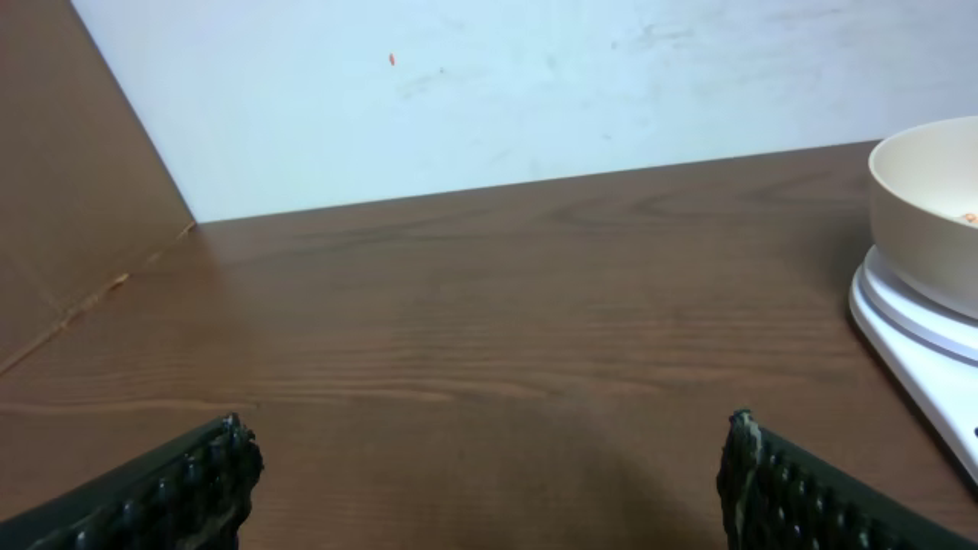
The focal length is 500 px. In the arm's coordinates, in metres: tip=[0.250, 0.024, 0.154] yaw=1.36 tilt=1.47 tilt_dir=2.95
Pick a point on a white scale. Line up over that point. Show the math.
White scale: at (922, 335)
Spot straight below the gripper: below the image
Gap right in the image ≈ 0.211 m
Gap up in the image ≈ 0.144 m
Image right, in the arm's axes = (cos(yaw), sin(yaw)) = (cos(1.36), sin(1.36)) = (0.209, 0.978)
Image up, in the arm's axes = (-sin(yaw), cos(yaw)) = (-0.978, 0.209)
Move = gap right × image right + gap up × image up = 0.211 × (0.209, 0.978) + 0.144 × (-0.978, 0.209) = (-0.097, 0.236) m
Goal = tip + move = (0.250, 0.024) + (-0.097, 0.236) = (0.153, 0.260) m
Length of the move = √((-0.097)² + 0.236²) = 0.255 m
Lined up to begin with (within 0.02 m)? 0.255 ≥ 0.02, so no
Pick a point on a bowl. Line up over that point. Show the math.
Bowl: at (925, 159)
Spot straight below the gripper: below the image
Gap right in the image ≈ 0.273 m
Gap up in the image ≈ 0.250 m
Image right, in the arm's axes = (cos(yaw), sin(yaw)) = (cos(1.36), sin(1.36)) = (0.209, 0.978)
Image up, in the arm's axes = (-sin(yaw), cos(yaw)) = (-0.978, 0.209)
Move = gap right × image right + gap up × image up = 0.273 × (0.209, 0.978) + 0.250 × (-0.978, 0.209) = (-0.187, 0.319) m
Goal = tip + move = (0.250, 0.024) + (-0.187, 0.319) = (0.063, 0.343) m
Length of the move = √((-0.187)² + 0.319²) = 0.370 m
Lined up to begin with (within 0.02 m)? 0.370 ≥ 0.02, so no
